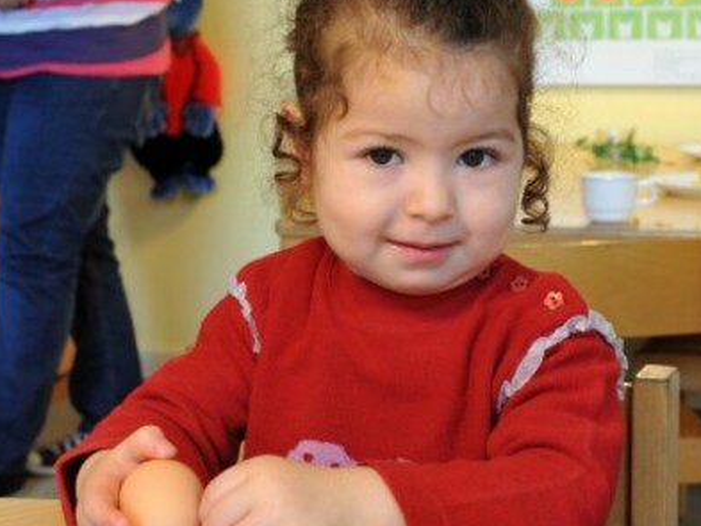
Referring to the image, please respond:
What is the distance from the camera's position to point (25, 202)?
267 centimetres

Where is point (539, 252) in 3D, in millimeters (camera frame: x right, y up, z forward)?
(186, 11, 1394)

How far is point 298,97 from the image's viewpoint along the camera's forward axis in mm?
992

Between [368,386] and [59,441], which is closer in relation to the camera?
[368,386]

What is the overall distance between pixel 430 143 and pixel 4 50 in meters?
1.93

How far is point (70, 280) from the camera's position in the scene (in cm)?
280

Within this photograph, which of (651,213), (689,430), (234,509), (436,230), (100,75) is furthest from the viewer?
(100,75)

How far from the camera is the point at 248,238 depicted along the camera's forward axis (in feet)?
12.8

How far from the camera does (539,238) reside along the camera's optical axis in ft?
5.94

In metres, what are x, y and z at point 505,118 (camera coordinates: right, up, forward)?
(0.10, 0.09, 0.91)

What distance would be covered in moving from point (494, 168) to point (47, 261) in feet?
6.40

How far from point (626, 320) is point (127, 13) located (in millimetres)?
1472

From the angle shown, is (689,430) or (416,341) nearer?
(416,341)

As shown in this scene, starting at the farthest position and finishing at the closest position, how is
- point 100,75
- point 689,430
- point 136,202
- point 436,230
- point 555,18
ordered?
point 136,202 → point 100,75 → point 689,430 → point 555,18 → point 436,230

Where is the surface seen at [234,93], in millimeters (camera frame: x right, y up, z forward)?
(-312, 457, 3851)

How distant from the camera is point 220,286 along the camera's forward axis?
12.9ft

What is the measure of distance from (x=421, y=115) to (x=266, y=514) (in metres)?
0.29

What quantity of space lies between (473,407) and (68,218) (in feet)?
6.18

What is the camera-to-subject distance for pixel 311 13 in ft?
3.21

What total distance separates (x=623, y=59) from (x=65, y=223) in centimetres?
153

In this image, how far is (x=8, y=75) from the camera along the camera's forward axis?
266cm

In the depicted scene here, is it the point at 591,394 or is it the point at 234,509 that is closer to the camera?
the point at 234,509

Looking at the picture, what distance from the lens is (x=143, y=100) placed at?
2752 mm
